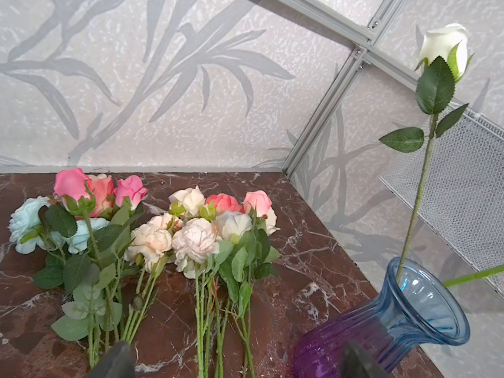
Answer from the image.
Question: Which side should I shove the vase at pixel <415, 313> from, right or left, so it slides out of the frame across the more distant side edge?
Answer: right

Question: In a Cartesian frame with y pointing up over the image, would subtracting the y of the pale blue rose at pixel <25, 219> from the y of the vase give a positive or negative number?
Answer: negative

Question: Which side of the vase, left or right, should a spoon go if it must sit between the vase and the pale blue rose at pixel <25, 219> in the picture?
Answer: left

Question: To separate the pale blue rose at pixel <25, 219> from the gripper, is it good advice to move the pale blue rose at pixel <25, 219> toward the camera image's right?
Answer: no

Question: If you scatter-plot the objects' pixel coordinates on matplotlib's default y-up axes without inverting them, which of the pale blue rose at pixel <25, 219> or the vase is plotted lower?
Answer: the pale blue rose

